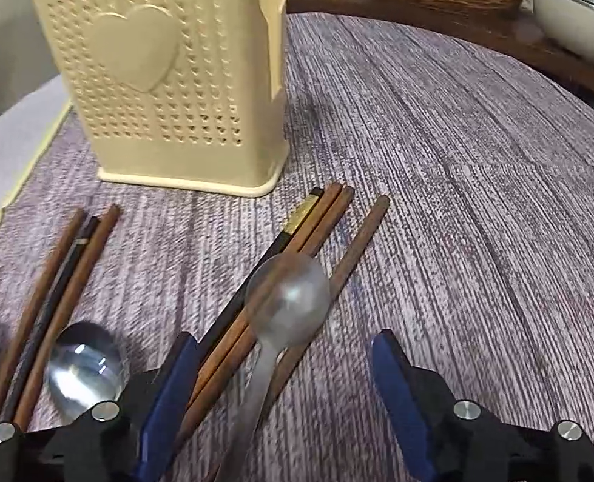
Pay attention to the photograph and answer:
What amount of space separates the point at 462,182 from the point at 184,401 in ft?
0.698

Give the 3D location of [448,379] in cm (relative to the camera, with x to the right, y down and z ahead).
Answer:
(6.5, 5.9, 14.3)

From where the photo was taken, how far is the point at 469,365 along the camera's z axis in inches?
5.76

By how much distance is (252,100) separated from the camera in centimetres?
17.8

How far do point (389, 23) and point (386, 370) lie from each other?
1.825 feet

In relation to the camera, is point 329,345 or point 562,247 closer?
point 329,345

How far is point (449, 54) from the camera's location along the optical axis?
409mm

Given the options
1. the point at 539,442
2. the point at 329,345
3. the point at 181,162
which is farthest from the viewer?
the point at 181,162

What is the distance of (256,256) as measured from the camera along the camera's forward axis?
0.191m

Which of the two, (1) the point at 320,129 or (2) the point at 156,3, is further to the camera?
(1) the point at 320,129

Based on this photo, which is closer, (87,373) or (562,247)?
(87,373)

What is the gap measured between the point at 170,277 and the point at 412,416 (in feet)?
0.459

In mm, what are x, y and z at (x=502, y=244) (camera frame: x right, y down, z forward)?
(119, 2, 193)

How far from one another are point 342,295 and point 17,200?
25.2 centimetres

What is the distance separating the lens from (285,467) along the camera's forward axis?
0.398 feet

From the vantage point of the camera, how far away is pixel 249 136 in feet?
0.635

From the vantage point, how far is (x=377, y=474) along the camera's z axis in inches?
4.65

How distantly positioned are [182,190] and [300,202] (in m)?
0.077

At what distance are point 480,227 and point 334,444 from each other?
0.148m

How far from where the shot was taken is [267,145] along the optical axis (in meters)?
0.210

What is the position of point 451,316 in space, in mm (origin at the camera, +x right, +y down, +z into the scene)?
(73, 36, 164)

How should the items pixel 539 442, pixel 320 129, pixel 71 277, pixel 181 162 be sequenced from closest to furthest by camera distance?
pixel 539 442 → pixel 71 277 → pixel 181 162 → pixel 320 129

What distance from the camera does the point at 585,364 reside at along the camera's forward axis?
138mm
